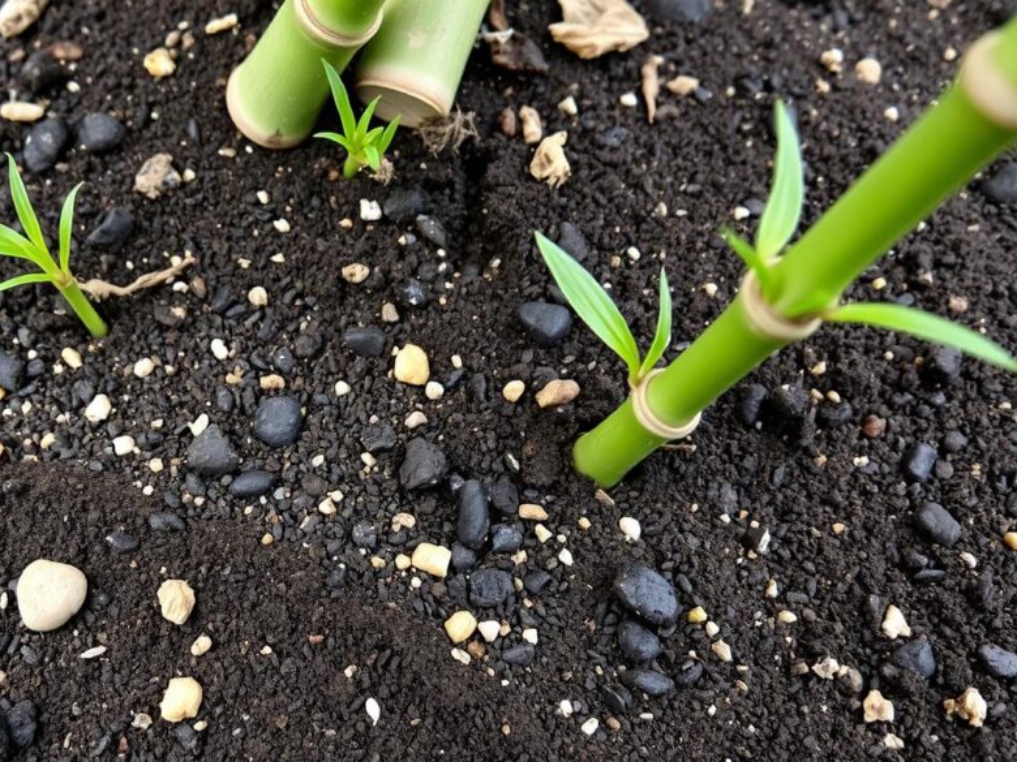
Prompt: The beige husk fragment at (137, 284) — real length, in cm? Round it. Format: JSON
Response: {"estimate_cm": 5}

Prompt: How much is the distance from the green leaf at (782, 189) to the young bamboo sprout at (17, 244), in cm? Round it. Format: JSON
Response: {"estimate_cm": 30}

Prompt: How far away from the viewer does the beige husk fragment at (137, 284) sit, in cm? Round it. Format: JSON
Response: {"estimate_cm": 60}

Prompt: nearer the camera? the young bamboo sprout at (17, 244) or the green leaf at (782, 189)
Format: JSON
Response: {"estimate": "green leaf"}

